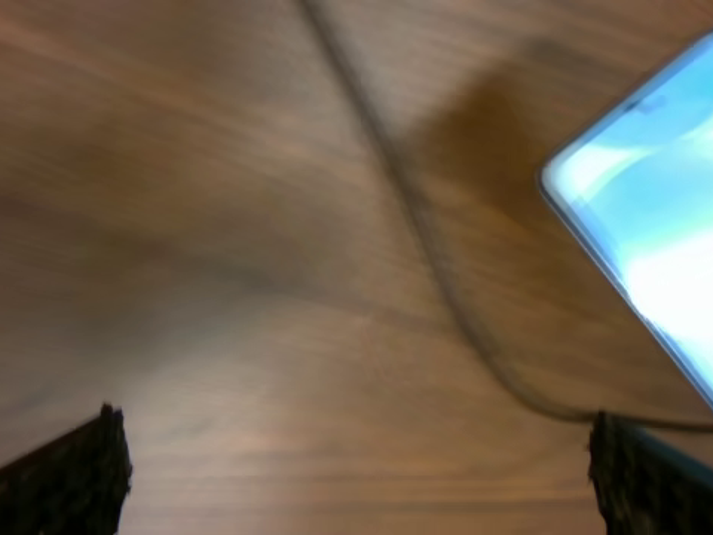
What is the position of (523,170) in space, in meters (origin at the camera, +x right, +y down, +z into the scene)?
(0.088, -0.051, 0.254)

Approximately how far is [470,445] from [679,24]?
0.873 feet

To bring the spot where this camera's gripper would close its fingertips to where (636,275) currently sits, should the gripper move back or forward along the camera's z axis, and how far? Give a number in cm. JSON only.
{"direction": "forward", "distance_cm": 5.4}

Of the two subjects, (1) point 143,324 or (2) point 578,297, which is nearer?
(1) point 143,324

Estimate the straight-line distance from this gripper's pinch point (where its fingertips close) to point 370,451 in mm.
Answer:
208

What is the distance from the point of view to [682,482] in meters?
0.07

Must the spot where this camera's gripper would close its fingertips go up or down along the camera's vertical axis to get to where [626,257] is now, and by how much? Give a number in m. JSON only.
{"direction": "up", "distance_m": 0.037}

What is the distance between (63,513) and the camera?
0.08 metres

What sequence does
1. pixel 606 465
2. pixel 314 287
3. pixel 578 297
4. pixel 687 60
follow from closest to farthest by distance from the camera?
pixel 606 465 → pixel 687 60 → pixel 314 287 → pixel 578 297

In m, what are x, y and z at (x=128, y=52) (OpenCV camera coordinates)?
(-0.092, -0.087, 0.195)

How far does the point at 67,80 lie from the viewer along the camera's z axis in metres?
0.19

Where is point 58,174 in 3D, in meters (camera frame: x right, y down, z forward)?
(-0.125, -0.039, 0.203)

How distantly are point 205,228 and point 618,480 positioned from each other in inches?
7.51

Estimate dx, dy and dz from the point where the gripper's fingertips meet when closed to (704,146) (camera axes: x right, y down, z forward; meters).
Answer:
(0.108, -0.072, 0.052)

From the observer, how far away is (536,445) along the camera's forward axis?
321mm

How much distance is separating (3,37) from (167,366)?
15.4 centimetres

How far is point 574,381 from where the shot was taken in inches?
12.23

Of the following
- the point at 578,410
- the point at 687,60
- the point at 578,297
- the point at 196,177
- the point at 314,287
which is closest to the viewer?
the point at 687,60

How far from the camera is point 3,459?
237 mm

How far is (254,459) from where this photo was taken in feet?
0.89

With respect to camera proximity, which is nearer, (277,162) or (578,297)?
(277,162)

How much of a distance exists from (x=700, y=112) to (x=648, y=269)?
50 mm

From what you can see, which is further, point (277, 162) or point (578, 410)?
point (578, 410)

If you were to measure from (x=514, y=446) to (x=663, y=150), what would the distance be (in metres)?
0.23

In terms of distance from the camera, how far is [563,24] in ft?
0.77

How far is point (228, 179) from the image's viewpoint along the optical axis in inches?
8.67

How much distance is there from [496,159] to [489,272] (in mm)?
62
